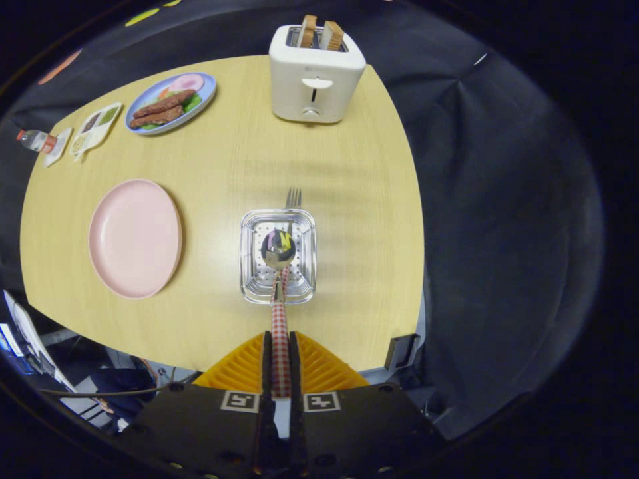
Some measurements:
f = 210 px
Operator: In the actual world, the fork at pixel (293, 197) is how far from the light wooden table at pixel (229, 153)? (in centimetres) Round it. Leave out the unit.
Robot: 14
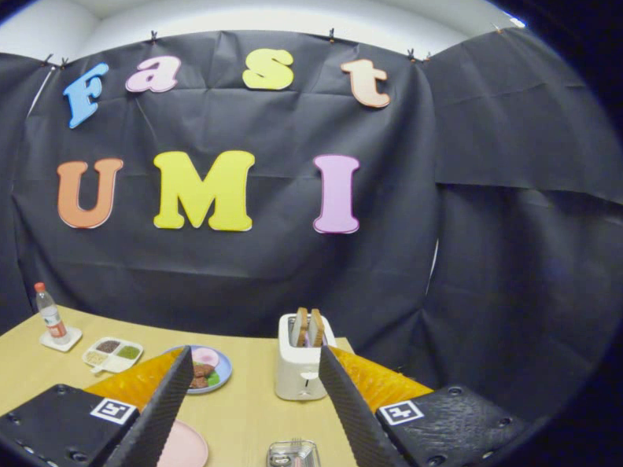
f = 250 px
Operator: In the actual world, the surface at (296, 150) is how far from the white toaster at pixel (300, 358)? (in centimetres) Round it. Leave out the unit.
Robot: 72
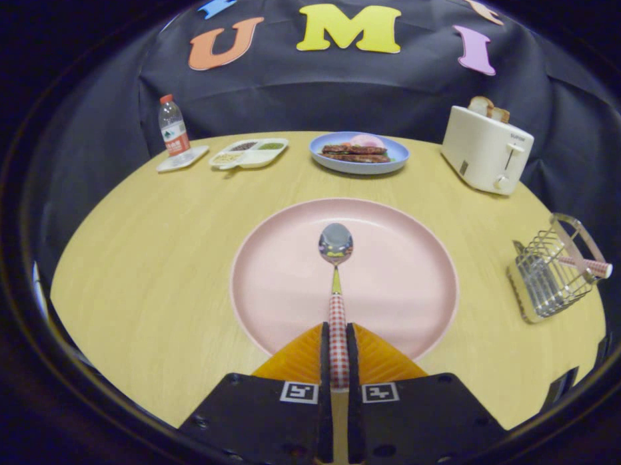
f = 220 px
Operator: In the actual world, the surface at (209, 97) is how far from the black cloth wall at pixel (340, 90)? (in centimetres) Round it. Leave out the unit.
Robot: 49
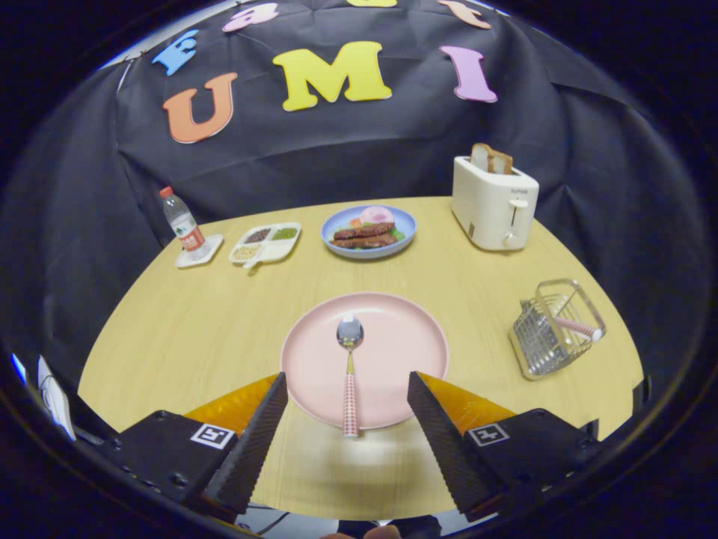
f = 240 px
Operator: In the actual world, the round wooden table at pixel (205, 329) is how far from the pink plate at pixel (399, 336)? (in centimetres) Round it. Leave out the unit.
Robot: 32
